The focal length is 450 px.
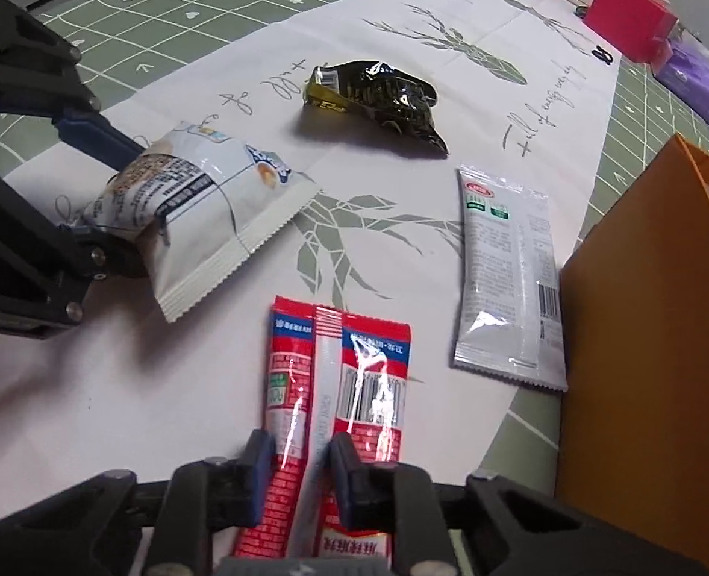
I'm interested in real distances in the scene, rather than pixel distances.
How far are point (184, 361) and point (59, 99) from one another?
0.120 metres

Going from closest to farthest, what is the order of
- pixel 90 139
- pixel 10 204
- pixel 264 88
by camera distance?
pixel 10 204 → pixel 90 139 → pixel 264 88

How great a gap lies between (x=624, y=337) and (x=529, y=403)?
0.186 ft

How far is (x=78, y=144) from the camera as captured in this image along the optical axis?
0.159m

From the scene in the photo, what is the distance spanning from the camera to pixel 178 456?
15.3 centimetres

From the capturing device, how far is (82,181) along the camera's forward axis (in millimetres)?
213

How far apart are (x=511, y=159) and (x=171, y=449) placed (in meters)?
0.275

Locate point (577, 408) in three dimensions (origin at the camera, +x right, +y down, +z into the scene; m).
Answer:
(0.106, 0.053, 0.187)

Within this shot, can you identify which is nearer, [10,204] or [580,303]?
[10,204]

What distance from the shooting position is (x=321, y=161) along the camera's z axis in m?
0.251

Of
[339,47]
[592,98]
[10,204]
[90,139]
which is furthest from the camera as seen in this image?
[592,98]

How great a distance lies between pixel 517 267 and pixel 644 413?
10.5cm

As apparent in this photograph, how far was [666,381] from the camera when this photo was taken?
13.5cm

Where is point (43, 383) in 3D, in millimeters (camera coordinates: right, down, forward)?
(-129, 37, 153)

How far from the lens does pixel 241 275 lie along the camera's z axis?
0.201 m

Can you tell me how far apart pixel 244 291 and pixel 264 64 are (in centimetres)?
19.9

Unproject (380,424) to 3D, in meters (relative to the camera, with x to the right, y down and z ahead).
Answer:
(0.009, 0.047, 0.151)

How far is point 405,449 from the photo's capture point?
175 millimetres

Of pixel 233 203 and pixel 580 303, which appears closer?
pixel 233 203

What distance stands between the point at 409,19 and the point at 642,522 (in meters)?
0.451

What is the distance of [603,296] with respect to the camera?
19.6 cm

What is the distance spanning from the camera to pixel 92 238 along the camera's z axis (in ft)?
0.460

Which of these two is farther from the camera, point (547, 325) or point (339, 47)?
point (339, 47)
